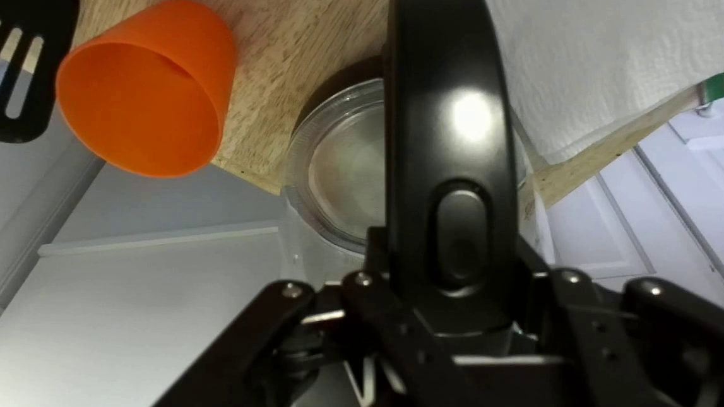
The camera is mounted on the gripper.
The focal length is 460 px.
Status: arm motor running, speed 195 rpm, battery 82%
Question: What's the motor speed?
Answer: 195 rpm

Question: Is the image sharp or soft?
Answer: Slightly soft

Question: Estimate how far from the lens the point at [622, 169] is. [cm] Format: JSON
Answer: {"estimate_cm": 118.3}

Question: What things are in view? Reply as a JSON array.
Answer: ["orange cup", "black slotted utensil", "clear round container", "wooden surface", "white paper towel or cloth", "black gripper"]

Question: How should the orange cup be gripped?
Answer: Grip it gently by its sides so it isn't squashed or knocked over.

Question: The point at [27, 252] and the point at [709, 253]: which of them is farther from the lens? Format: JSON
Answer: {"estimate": "point at [709, 253]"}

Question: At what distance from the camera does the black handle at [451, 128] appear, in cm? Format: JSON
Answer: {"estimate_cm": 13.7}

